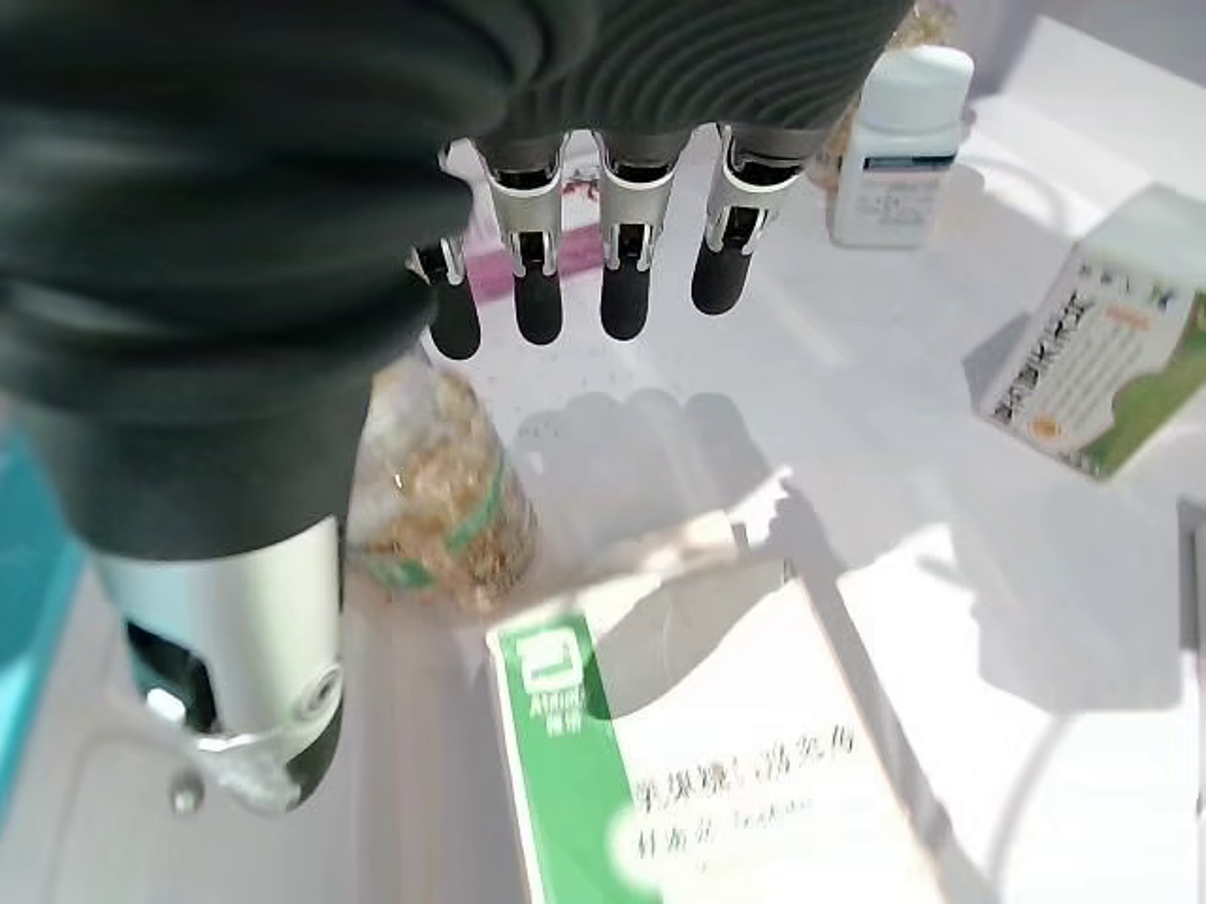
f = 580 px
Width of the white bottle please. I'd put it at 1.6 inches.
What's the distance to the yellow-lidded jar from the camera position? It's about 6.1 inches away.
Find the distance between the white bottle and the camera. 9.2 inches, roughly.
